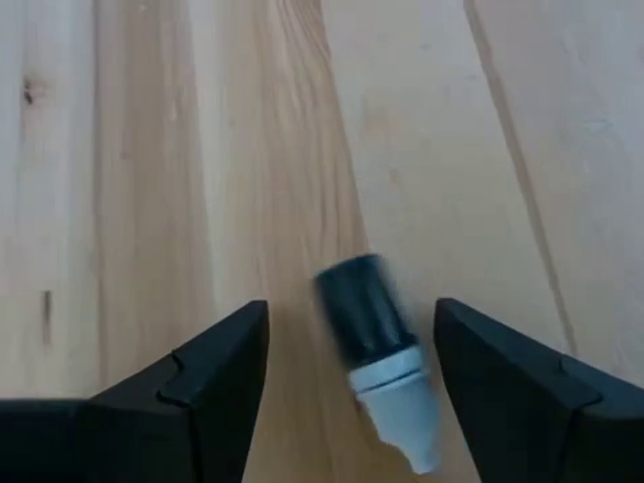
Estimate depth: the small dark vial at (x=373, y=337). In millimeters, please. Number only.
96
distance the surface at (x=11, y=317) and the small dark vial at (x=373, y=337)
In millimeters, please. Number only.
101
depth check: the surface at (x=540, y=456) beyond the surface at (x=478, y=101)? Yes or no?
no
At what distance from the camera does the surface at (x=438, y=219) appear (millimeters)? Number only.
115
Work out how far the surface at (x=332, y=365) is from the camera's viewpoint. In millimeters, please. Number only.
108
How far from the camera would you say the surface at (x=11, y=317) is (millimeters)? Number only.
120
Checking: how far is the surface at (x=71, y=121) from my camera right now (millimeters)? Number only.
135
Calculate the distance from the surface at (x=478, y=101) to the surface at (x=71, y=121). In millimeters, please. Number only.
123
